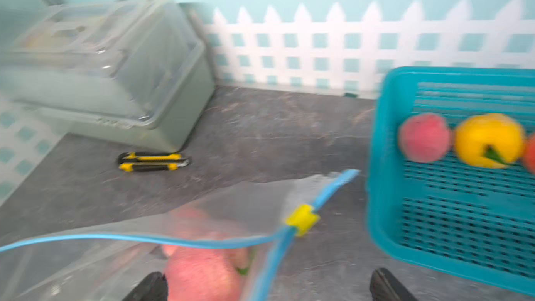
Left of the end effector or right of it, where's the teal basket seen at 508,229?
right

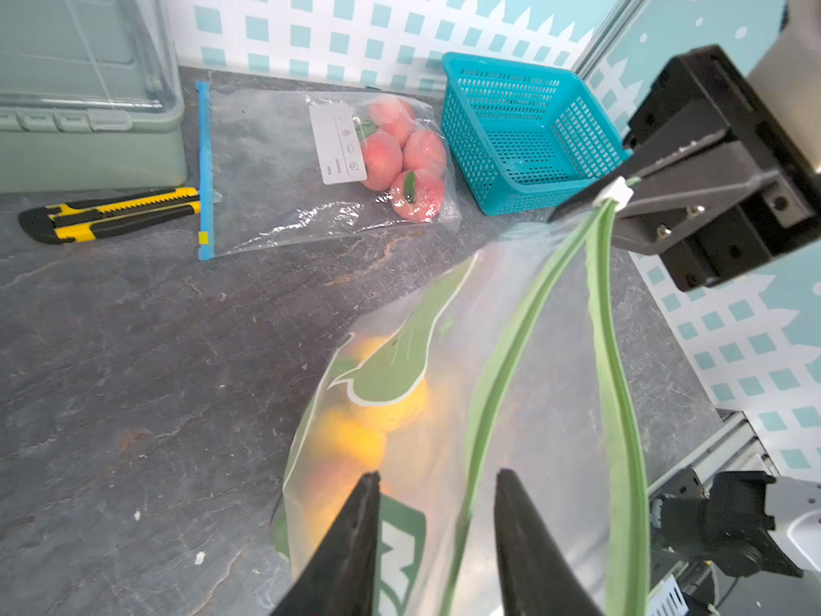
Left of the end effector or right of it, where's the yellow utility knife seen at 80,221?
left

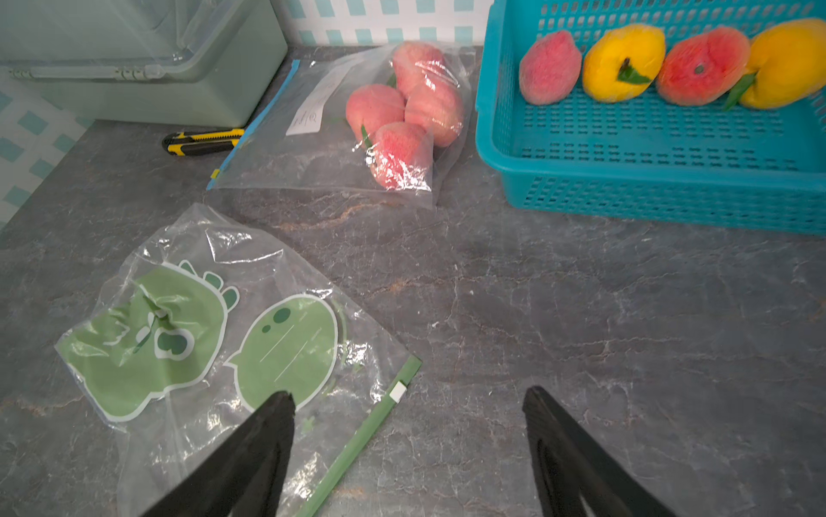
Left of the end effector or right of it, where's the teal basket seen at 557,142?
right

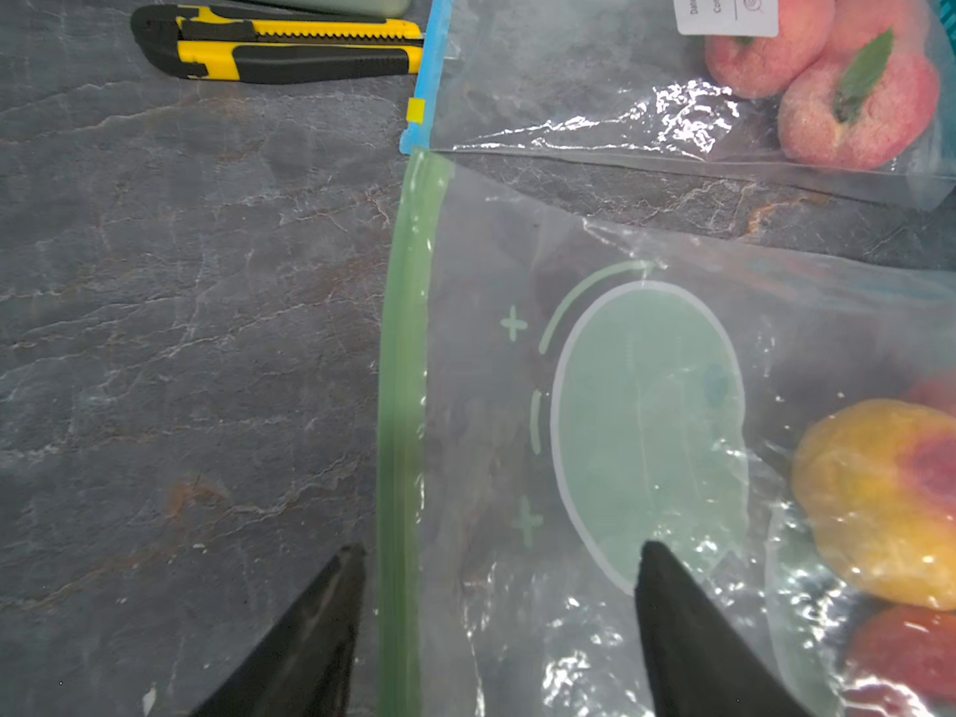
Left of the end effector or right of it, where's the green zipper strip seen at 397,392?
left

